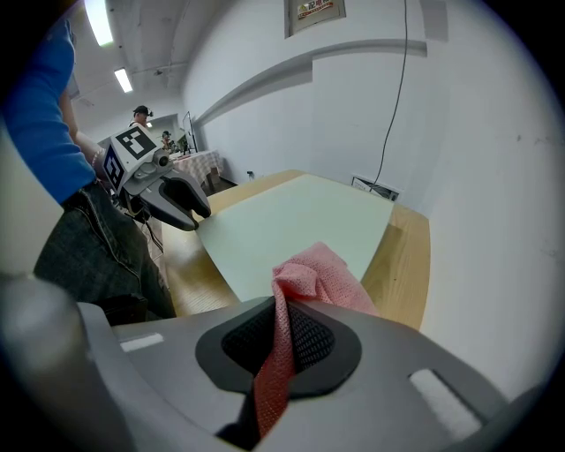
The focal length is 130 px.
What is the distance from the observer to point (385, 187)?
0.622 metres

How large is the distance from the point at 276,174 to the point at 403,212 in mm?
509

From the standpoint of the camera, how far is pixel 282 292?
4.11 inches

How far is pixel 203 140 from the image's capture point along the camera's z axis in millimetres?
2623

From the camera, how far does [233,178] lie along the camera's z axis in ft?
7.628

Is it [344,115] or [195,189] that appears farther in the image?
[344,115]

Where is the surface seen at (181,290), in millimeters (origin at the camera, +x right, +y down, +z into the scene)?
(-161, 97, 171)

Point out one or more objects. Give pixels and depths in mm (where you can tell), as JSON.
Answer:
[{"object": "wooden table", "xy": [407, 257]}, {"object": "pink cloth", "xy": [317, 272], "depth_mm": 122}, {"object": "pale green board", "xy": [290, 217], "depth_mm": 207}]

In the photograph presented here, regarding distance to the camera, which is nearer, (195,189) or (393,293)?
(393,293)

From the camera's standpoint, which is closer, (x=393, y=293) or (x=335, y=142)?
(x=393, y=293)

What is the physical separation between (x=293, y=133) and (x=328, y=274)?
4.002 feet

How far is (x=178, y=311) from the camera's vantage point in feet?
0.479

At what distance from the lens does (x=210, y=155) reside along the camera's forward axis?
176.2 cm

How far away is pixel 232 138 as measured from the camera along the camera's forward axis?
169.4cm

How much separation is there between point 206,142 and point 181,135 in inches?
61.38

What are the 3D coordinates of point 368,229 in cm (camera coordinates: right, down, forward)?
(12.7, 0.0, 17.7)

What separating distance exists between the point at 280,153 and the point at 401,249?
1.299 meters

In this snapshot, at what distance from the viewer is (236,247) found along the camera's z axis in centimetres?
16.3
